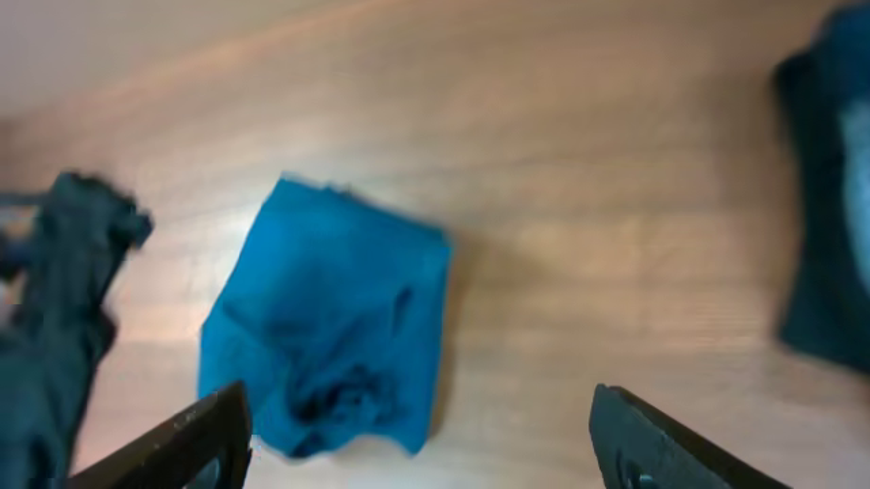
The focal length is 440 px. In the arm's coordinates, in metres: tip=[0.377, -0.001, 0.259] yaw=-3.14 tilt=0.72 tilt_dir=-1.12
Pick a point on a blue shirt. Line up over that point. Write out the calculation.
Blue shirt: pixel (396, 370)
Going straight down, the gripper lands at: (556, 356)
Gap right in the image ≈ -0.120 m
Gap up in the image ≈ -0.012 m
Image right, in the arm's axes = (cos(yaw), sin(yaw)) = (cos(-3.14), sin(-3.14)) = (-1.000, -0.002)
Image up, in the arm's axes = (-sin(yaw), cos(yaw)) = (0.002, -1.000)
Move = gap right × image right + gap up × image up = -0.120 × (-1.000, -0.002) + (-0.012) × (0.002, -1.000) = (0.120, 0.012) m
Goal = tip + move = (0.377, -0.001) + (0.120, 0.012) = (0.497, 0.011) m
Length of the move = √(0.120² + 0.012²) = 0.121 m
Lined up to begin with (within 0.02 m)? 0.121 ≥ 0.02, so no
